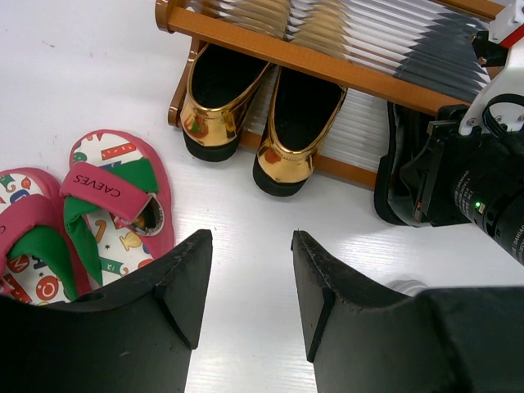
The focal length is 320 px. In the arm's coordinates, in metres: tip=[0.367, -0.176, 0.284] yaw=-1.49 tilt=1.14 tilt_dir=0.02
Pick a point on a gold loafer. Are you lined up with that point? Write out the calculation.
Gold loafer: pixel (306, 102)
Where the gripper would land if it went straight down: (236, 264)
Error right in the image ≈ 0.072 m
Error up in the image ≈ 0.168 m
Image right, in the arm's axes = (cos(yaw), sin(yaw)) = (cos(-1.49), sin(-1.49)) = (0.081, -0.997)
Image up, in the arm's axes = (-sin(yaw), cos(yaw)) = (0.997, 0.081)
Move = error right × image right + error up × image up = 0.072 × (0.081, -0.997) + 0.168 × (0.997, 0.081) = (0.173, -0.058) m
Target = tip + move = (0.367, -0.176) + (0.173, -0.058) = (0.540, -0.234) m
Distance to move = √(0.173² + (-0.058)²) = 0.182 m
Lined up (within 0.02 m)? 0.182 ≥ 0.02, so no
